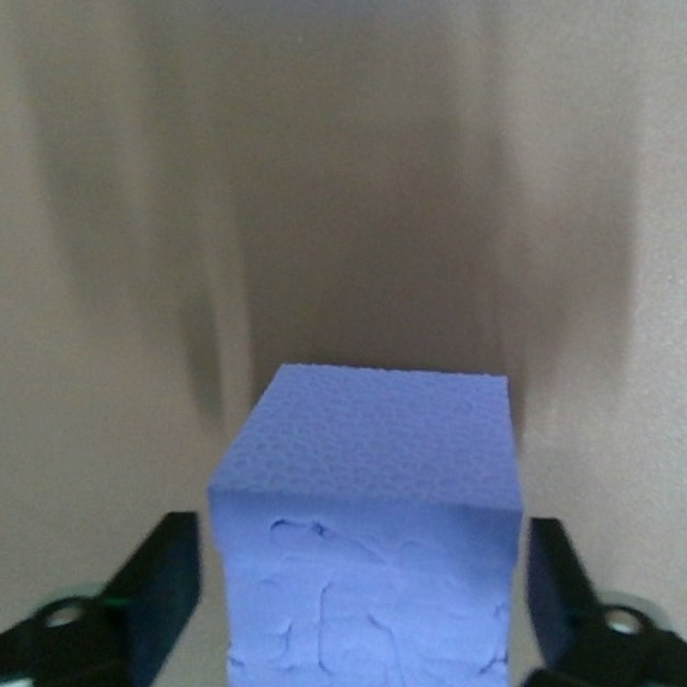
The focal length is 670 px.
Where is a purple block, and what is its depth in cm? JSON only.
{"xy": [369, 502], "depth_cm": 11.8}
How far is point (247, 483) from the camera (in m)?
0.122
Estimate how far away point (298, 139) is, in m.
0.162
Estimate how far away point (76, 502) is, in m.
0.218
